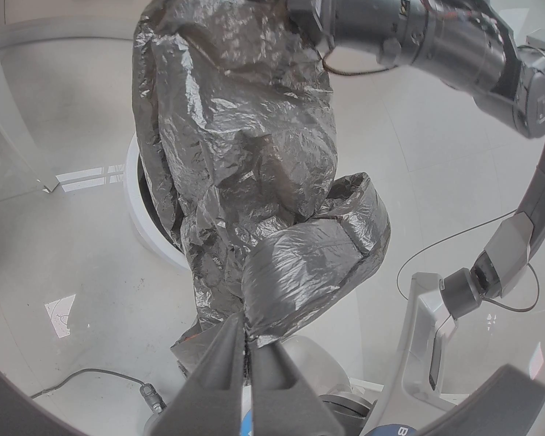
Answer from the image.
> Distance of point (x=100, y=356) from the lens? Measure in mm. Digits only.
215
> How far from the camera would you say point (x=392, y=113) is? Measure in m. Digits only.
0.716
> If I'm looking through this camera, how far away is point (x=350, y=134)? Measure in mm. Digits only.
871
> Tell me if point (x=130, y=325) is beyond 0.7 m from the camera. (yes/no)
No.
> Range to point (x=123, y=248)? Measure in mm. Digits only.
301
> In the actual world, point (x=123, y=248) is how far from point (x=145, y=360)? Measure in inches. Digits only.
9.6
